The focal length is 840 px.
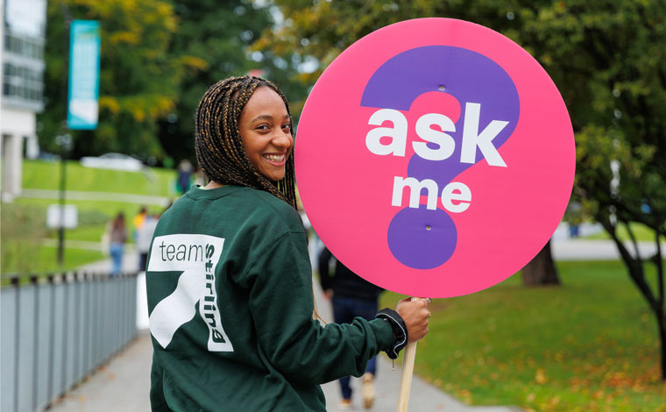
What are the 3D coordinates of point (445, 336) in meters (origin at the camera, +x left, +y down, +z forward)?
(-1.90, 2.20, 14.16)

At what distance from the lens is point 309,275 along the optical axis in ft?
7.58

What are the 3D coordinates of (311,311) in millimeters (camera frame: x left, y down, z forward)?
(58, 287, 2283)

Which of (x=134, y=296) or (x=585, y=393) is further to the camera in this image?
(x=134, y=296)

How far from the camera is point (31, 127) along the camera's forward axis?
44188 millimetres

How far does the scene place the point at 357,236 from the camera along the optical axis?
281cm

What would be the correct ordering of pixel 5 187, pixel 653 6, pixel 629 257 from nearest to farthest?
pixel 653 6
pixel 629 257
pixel 5 187

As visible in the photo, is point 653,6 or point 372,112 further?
point 653,6

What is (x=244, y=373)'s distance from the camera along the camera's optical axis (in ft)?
7.68

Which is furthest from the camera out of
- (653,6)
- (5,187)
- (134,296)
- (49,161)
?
(49,161)

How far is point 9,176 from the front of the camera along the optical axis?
40.9m

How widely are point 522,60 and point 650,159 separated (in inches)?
245

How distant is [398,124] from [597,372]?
858 centimetres

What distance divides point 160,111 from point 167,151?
12929mm

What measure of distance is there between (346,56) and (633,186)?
7101 millimetres

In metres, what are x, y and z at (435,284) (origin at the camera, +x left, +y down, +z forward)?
(-0.35, 0.27, 2.85)

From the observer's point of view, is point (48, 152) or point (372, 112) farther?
point (48, 152)

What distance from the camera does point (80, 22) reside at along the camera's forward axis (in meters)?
23.4

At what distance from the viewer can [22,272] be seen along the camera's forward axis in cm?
1546

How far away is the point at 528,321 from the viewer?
14.6m

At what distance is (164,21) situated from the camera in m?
45.2

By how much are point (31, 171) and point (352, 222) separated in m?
43.9

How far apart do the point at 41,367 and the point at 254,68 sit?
47.3 m
